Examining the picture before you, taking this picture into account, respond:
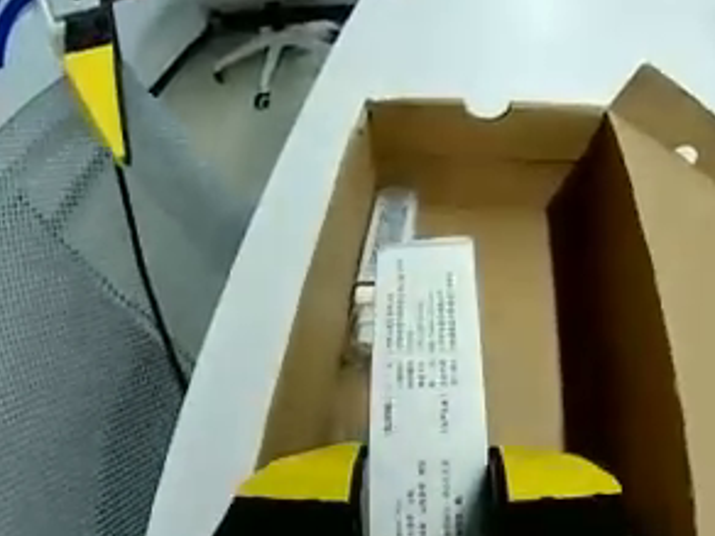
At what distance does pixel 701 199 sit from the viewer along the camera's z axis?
0.876ft

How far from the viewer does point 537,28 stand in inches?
21.13

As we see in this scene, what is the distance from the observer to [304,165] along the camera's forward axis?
1.370ft

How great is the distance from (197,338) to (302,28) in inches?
75.79

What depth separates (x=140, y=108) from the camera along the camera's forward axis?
0.313 metres

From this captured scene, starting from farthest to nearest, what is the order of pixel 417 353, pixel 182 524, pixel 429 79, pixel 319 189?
pixel 429 79 > pixel 319 189 > pixel 182 524 > pixel 417 353

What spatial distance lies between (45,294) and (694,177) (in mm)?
422

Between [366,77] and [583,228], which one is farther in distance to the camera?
[366,77]

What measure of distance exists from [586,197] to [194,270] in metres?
0.283

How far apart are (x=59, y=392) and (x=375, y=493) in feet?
0.833

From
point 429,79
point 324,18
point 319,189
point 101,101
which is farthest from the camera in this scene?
point 324,18

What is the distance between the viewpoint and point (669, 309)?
0.620 ft

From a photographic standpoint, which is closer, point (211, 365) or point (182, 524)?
point (182, 524)

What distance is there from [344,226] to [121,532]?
0.240 metres

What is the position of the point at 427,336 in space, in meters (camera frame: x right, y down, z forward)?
(0.017, 0.018, 0.130)

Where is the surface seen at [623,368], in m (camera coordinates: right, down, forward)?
(0.125, 0.051, 0.220)

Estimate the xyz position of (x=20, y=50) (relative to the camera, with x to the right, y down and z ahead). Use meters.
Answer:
(-1.076, -0.629, 1.252)

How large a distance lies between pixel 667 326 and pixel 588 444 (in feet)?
0.294

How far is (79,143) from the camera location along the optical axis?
0.289 meters

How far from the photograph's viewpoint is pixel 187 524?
246 mm

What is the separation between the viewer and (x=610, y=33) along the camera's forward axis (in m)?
0.517

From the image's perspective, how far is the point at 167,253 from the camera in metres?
0.362

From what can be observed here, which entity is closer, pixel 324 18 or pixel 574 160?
pixel 574 160
